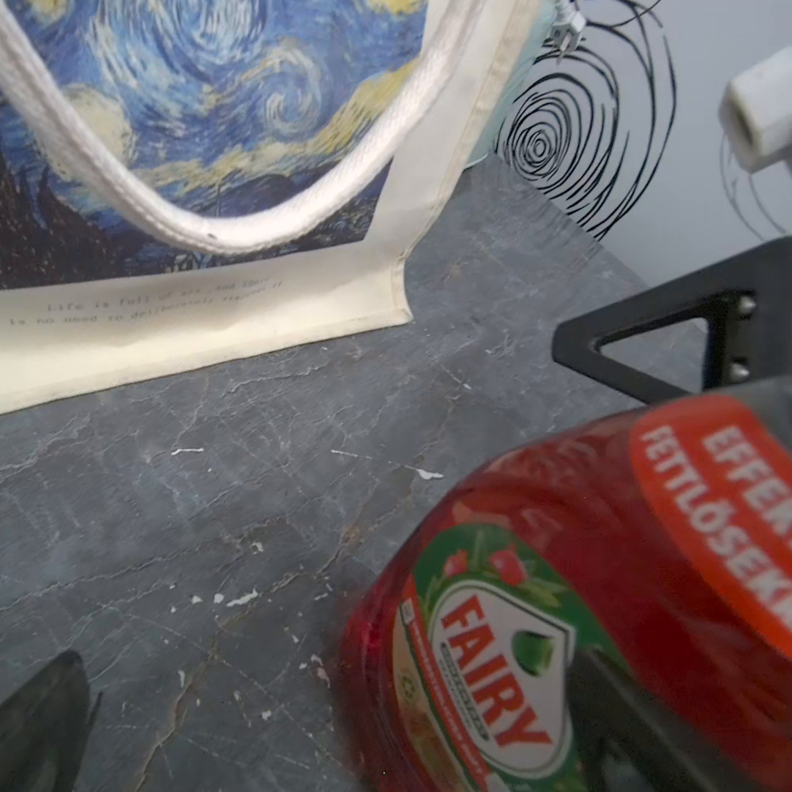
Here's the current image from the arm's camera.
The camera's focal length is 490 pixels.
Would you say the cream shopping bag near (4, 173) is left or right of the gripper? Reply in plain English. With the gripper as reference, the cream shopping bag near (4, 173) sits to the left.
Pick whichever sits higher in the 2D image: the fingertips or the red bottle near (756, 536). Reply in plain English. In the 2D image, the red bottle near (756, 536) appears higher than the fingertips.
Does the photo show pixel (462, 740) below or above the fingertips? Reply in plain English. Pixel (462, 740) appears below the fingertips in the photo.
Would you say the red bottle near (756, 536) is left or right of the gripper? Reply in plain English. With the gripper as reference, the red bottle near (756, 536) sits to the right.
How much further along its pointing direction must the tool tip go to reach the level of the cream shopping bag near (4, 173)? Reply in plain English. The axial distance from the jaws to the cream shopping bag near (4, 173) is 10.8 centimeters.
